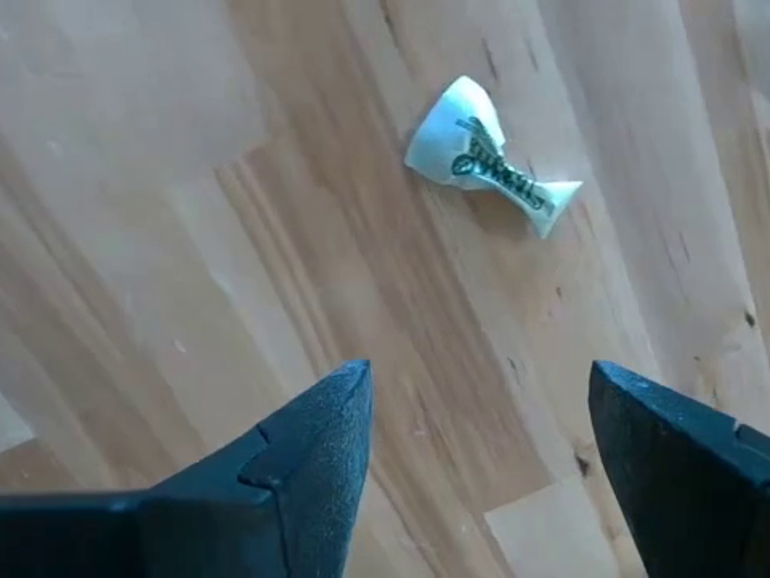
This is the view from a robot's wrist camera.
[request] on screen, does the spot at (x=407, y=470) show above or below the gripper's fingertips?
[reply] below
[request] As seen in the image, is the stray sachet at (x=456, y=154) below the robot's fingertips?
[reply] no
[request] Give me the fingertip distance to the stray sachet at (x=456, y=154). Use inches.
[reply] 3.4 in
